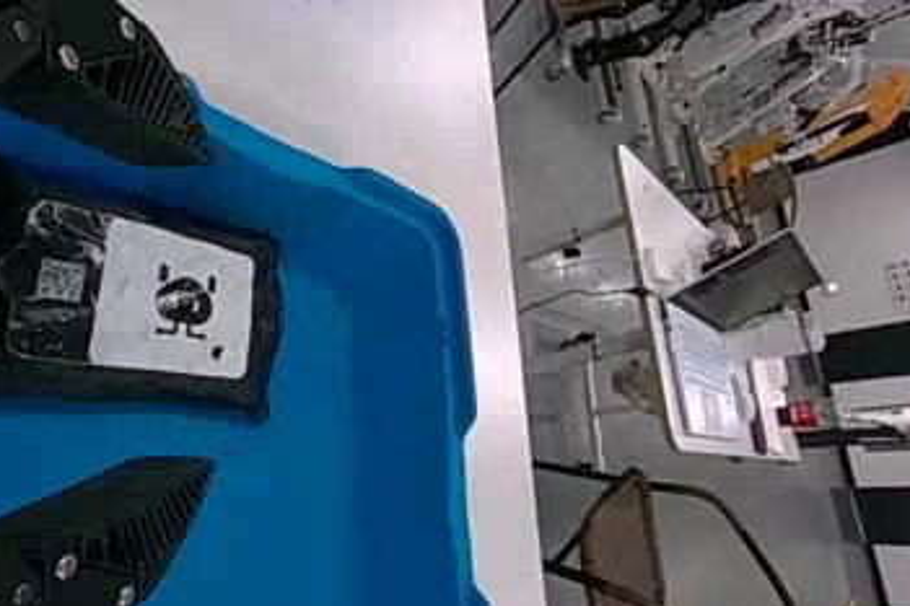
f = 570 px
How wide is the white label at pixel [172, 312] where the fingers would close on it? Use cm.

6.0 cm

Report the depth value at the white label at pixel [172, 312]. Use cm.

22.6 cm

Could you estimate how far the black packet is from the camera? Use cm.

21.0 cm

